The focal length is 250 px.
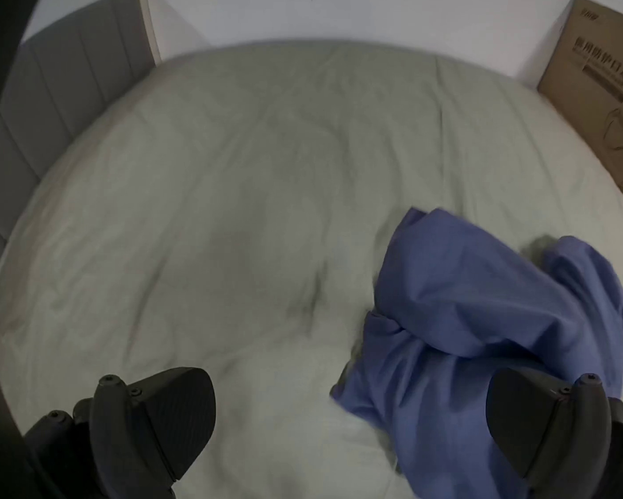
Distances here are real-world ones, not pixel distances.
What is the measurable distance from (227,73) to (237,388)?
2.055 ft

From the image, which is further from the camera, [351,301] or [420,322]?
[351,301]

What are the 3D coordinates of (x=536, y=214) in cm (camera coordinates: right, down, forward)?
(30.0, -4.8, 24.1)

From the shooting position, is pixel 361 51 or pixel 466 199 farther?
pixel 361 51

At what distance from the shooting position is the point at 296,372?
0.178 m

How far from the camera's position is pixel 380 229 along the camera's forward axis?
0.780ft

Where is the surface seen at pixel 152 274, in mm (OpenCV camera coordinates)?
(-162, 25, 224)

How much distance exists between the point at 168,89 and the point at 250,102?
300mm

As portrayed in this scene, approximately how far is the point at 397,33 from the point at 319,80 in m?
0.487

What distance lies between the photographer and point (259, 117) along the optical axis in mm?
354

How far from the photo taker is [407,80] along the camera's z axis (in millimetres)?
437

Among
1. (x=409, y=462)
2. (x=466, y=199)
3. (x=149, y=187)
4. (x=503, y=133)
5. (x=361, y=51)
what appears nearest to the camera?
(x=409, y=462)

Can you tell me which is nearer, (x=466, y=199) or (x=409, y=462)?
(x=409, y=462)

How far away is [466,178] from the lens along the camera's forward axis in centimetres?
27.3

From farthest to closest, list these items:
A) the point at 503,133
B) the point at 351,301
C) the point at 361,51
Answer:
the point at 361,51, the point at 503,133, the point at 351,301

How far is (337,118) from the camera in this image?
34.3 cm

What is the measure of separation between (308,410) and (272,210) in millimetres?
186

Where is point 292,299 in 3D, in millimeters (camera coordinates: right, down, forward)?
(-16, 41, 207)

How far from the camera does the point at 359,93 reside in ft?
1.285

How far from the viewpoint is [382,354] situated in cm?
16.1

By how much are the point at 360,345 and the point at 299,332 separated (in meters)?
0.049

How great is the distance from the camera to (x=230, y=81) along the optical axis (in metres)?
0.453

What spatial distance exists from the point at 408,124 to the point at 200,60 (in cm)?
68.9
